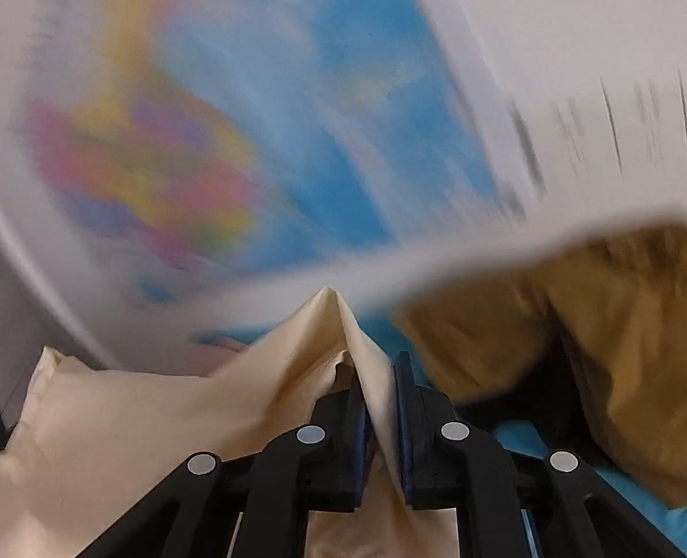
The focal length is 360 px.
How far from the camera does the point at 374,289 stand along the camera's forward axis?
17.96 inches

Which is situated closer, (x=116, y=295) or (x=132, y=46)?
(x=132, y=46)

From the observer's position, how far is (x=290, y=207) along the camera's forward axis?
41.7cm

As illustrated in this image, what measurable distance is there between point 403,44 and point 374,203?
170 millimetres

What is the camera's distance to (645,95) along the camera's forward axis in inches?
7.39

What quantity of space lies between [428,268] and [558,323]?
0.161 m

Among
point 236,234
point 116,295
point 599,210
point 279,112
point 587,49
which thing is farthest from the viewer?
point 116,295

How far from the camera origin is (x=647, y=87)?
182mm

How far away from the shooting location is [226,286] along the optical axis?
0.572 meters

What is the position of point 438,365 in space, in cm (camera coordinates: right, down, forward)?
(11.1, 10.2, 40.1)

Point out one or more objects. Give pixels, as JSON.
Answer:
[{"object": "mustard garment", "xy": [654, 354]}, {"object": "blue bed cover", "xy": [683, 526]}]

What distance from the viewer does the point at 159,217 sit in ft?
1.731

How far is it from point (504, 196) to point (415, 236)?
4.29 inches

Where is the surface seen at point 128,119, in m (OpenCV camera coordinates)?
(-0.323, -0.230, 0.418)

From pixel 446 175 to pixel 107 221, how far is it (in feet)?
2.114

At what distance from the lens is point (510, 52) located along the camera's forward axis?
0.734ft

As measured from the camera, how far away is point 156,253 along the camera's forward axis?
59.8 centimetres
